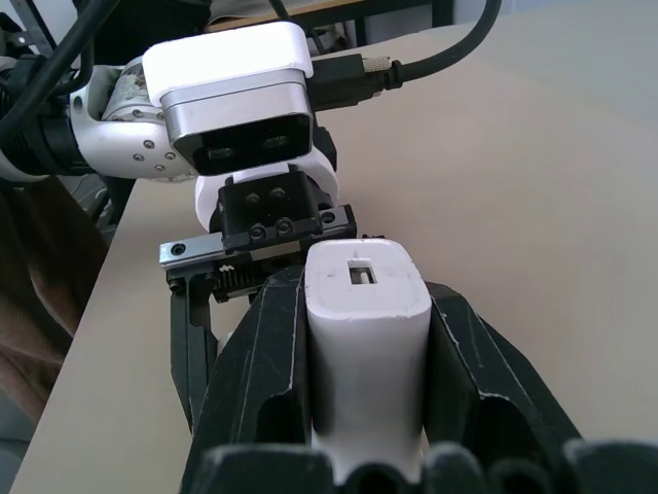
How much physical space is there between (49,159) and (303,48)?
7.22 inches

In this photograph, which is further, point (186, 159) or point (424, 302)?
point (186, 159)

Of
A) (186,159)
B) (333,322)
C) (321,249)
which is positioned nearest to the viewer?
(333,322)

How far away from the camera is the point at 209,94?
4.27 inches

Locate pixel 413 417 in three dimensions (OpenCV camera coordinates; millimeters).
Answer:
(17, 32, 76)

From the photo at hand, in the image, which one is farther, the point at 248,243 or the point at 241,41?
the point at 248,243

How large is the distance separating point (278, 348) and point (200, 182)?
0.453ft

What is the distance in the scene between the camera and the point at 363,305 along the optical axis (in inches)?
2.78

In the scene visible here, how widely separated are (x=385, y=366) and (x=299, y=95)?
8.0cm

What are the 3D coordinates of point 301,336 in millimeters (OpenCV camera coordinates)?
(-4, 15, 67)

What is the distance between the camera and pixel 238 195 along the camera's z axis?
0.157 m

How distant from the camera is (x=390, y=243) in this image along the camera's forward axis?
93 millimetres

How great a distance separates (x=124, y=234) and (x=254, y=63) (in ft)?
0.833

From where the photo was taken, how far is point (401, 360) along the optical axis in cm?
7.1

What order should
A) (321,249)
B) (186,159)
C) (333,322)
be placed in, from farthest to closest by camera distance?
(186,159) > (321,249) > (333,322)

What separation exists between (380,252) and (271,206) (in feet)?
0.248

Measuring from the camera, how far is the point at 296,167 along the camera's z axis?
176 mm

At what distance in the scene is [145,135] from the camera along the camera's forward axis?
216 mm

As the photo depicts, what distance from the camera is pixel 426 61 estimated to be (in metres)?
0.148

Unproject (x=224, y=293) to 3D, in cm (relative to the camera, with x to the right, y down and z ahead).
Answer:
(-4.2, 2.0, 17.2)

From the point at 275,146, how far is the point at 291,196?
0.092ft

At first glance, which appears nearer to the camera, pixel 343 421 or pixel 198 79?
pixel 343 421

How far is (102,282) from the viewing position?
10.76 inches
